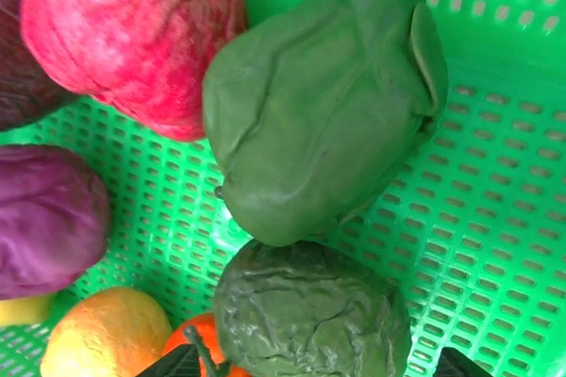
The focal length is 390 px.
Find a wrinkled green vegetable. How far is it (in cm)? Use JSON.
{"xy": [311, 317], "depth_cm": 12.3}
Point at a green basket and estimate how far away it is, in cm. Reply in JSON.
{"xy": [514, 198], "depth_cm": 14.3}
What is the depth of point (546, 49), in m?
0.126
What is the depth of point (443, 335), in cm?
16.2
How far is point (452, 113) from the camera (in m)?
0.144
